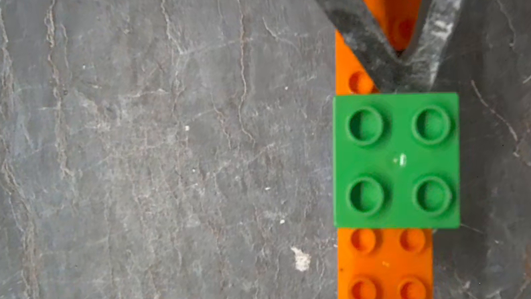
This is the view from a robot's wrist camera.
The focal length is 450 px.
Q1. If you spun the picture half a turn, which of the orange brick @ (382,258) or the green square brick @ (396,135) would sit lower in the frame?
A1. The green square brick.

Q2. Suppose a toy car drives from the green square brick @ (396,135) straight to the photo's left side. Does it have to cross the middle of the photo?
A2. Yes.

